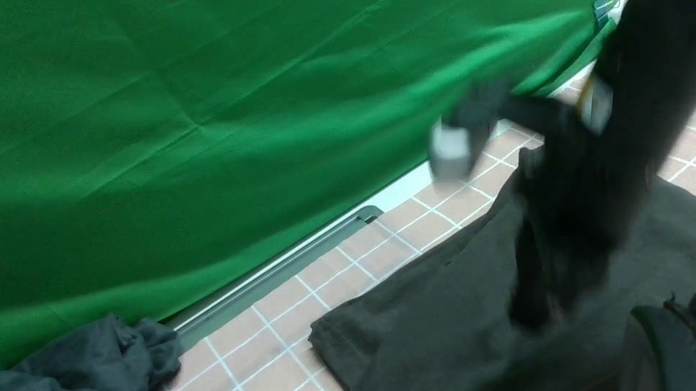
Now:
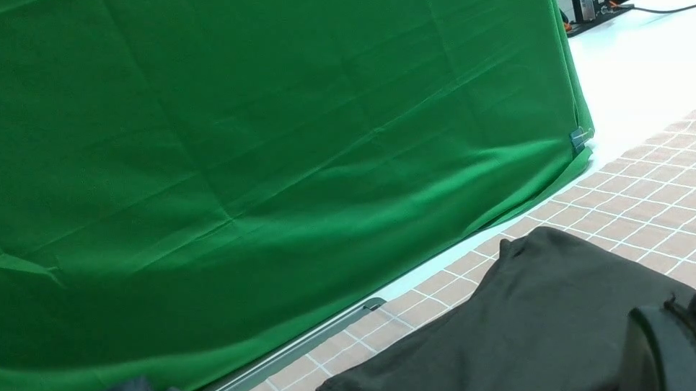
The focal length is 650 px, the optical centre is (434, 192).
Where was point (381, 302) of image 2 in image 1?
[377, 213]
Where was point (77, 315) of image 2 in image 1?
[20, 249]
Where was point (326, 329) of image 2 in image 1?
[316, 243]
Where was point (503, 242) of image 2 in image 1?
[522, 151]
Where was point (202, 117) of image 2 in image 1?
[148, 0]
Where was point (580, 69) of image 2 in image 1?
out of view
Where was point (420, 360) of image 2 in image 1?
[429, 301]
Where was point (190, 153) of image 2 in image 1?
[137, 49]
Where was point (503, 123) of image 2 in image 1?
out of view
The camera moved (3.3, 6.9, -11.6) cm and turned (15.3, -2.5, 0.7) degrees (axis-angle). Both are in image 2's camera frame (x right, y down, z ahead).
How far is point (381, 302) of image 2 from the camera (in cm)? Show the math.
Same point in image 1: (377, 213)
Lens distortion: small
Without the rotation = (377, 213) rotated by (-15.3, 2.5, -0.7) degrees = (405, 393)
Parallax in y = 393 - 302 = 91 px
Pixels from centre = 393 - 192 = 201 px
Depth = (focal length * move down - pixels from centre * move ahead) / parallax = (650 * 6.9 - 201 * (-11.6)) / 91 = (4485 - (-2331.6)) / 91 = 6816.6 / 91 = 74.9 cm
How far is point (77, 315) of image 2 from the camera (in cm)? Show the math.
Same point in image 1: (20, 249)
Lens distortion: small
Without the rotation = (20, 249) rotated by (-15.3, 2.5, -0.7) degrees = (37, 434)
Parallax in y = 434 - 315 = 119 px
Pixels from centre = 434 - 192 = 242 px
Depth = (focal length * move down - pixels from centre * move ahead) / parallax = (650 * 6.9 - 242 * (-11.6)) / 119 = (4485 - (-2807.2)) / 119 = 7292.2 / 119 = 61.3 cm
